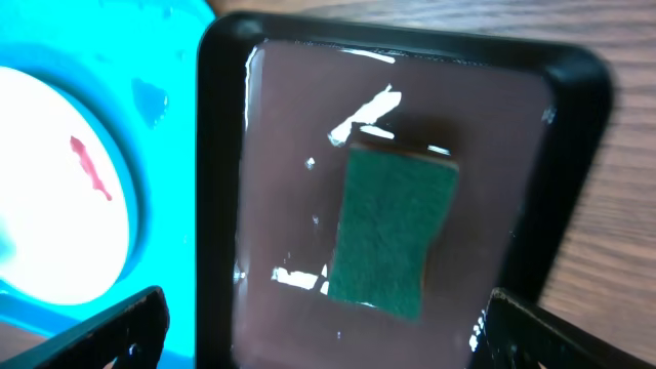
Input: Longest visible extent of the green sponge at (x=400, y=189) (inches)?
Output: 3.6 inches
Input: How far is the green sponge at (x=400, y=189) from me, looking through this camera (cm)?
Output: 17.5 centimetres
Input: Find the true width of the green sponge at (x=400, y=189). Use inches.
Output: 2.0 inches
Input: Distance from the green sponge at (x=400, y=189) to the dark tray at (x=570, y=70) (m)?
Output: 0.094 metres
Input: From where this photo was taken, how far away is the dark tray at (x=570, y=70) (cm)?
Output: 15.0 centimetres
